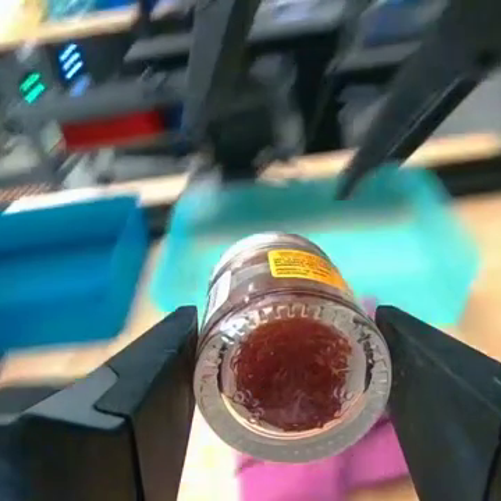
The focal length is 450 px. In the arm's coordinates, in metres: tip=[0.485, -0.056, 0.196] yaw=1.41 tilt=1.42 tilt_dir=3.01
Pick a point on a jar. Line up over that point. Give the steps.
Jar: at (287, 354)
Going straight down, the gripper lands at: (287, 333)
Error right in the picture ≈ 0.001 m
Error up in the picture ≈ -0.022 m
Picture right, in the arm's axes = (cos(yaw), sin(yaw)) = (cos(1.41), sin(1.41)) = (0.160, 0.987)
Picture up, in the arm's axes = (-sin(yaw), cos(yaw)) = (-0.987, 0.160)
Move = error right × picture right + error up × picture up = 0.001 × (0.160, 0.987) + (-0.022) × (-0.987, 0.160) = (0.022, -0.003) m
New position = tip + move = (0.485, -0.056) + (0.022, -0.003) = (0.507, -0.059) m
Distance to move = √(0.022² + (-0.003)²) = 0.022 m
Lined up to begin with (within 0.02 m)? 0.022 ≥ 0.02, so no
